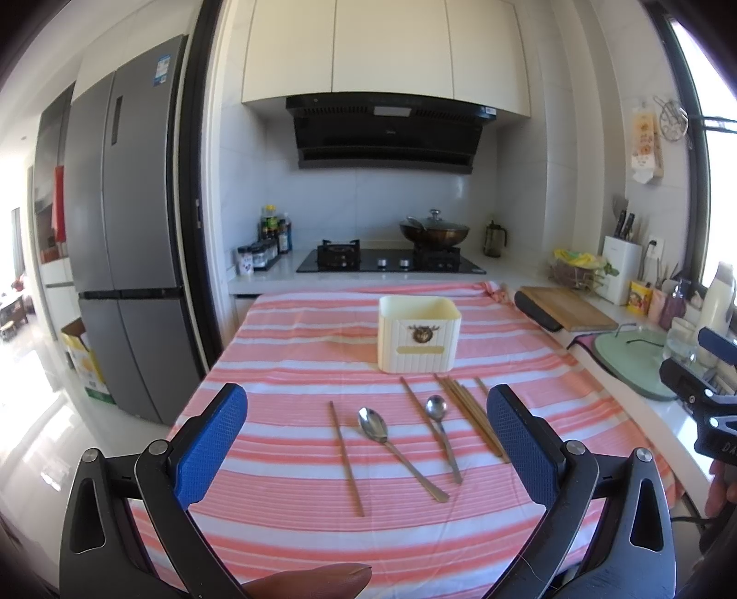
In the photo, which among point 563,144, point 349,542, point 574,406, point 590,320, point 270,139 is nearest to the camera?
point 349,542

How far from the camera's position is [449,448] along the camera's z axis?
0.378 metres

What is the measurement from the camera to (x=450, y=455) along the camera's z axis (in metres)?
0.363

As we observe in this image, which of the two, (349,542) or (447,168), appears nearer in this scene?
(349,542)

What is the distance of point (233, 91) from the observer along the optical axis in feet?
2.534

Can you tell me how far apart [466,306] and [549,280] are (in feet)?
1.513

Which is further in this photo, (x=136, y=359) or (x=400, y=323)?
(x=136, y=359)

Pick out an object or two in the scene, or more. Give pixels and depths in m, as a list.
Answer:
- bigger spoon (396, 449): 0.385 m
- smaller spoon (441, 432): 0.412 m
- lone chopstick (345, 456): 0.371 m
- striped worktop (285, 460): 0.356 m
- cream holder (419, 334): 0.530 m

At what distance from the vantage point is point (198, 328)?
0.945 metres

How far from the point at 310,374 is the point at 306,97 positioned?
102.8cm

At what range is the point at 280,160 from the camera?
1.314 m

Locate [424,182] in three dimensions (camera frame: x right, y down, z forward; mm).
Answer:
(311, -650, 1388)

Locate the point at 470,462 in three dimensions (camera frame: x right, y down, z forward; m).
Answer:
(0.153, 0.230, 0.351)

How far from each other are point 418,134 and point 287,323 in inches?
40.55

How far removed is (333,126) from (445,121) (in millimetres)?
515

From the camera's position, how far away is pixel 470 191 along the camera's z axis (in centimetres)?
140.2

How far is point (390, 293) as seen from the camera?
37.36 inches

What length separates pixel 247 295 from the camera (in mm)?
1006
